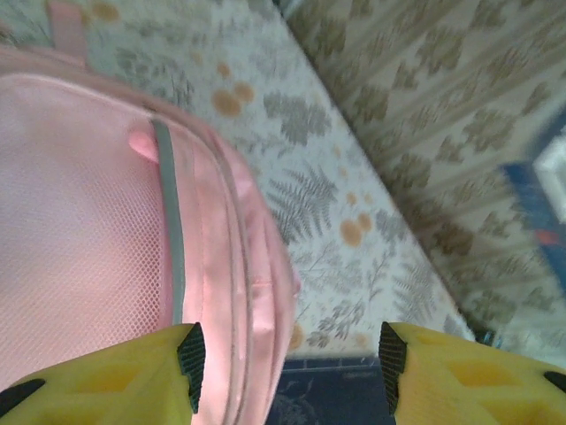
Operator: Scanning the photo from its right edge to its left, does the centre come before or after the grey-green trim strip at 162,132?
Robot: before
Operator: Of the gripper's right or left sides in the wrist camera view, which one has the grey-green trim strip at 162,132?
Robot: left
